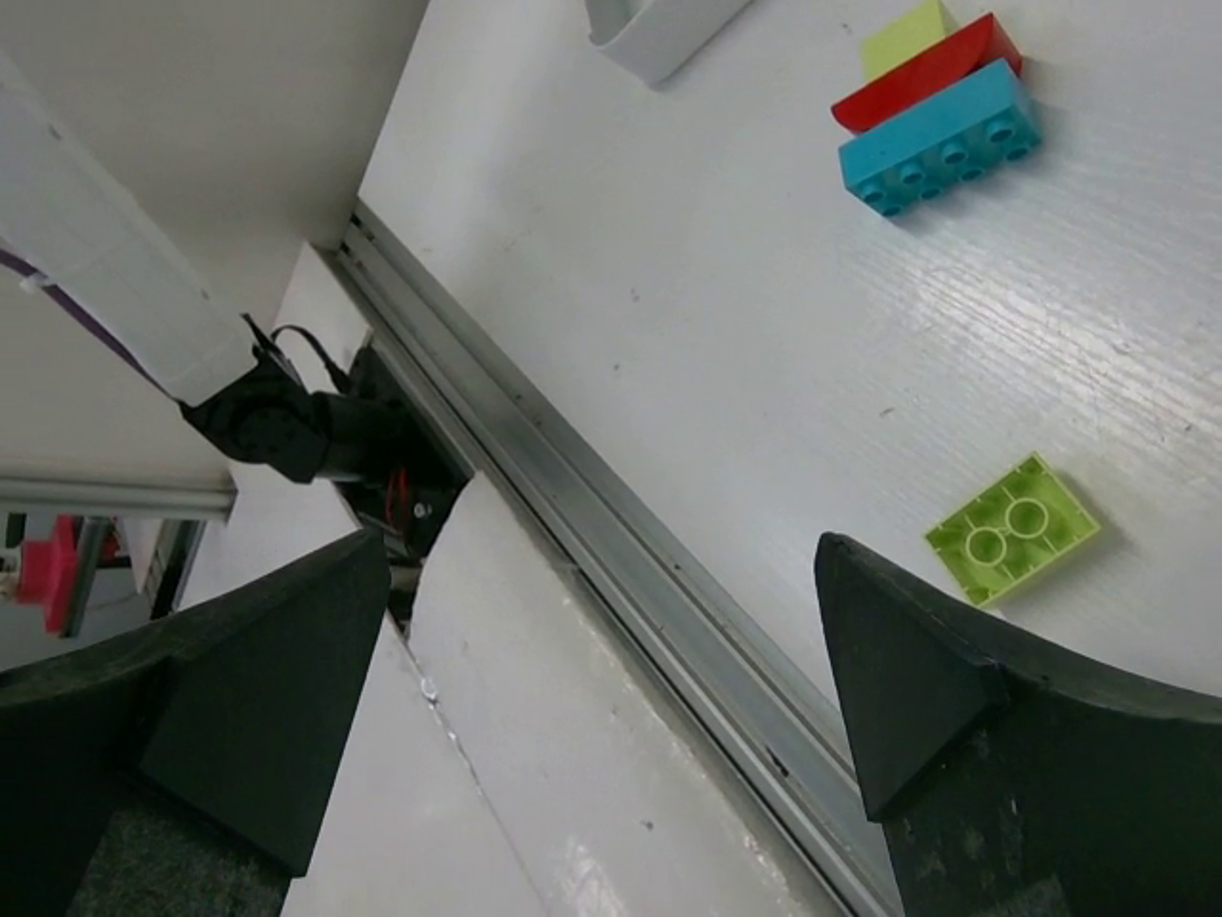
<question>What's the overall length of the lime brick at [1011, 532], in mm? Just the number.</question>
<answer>45</answer>
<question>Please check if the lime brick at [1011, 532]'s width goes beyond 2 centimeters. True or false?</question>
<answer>true</answer>
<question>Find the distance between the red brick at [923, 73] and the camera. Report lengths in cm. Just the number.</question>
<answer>27.3</answer>
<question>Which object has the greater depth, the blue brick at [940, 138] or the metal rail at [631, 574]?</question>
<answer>metal rail</answer>
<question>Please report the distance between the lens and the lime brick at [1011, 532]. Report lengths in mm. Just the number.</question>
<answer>243</answer>
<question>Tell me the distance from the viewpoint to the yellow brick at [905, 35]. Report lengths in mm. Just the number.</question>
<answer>279</answer>
